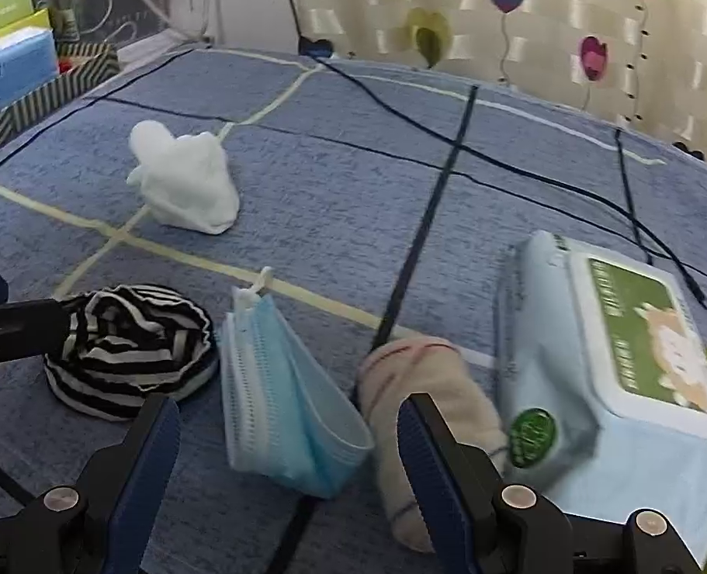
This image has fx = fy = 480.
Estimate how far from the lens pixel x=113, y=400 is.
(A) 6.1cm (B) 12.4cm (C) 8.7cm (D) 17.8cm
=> D
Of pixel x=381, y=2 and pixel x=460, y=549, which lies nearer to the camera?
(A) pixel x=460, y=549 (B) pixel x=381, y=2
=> A
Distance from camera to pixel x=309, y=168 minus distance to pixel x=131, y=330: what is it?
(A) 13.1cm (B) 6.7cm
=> A
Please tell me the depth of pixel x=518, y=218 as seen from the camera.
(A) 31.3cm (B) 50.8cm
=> A
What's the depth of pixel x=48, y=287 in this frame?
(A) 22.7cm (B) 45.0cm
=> A
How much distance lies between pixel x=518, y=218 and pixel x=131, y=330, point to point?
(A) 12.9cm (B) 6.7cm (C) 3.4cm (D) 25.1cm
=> D
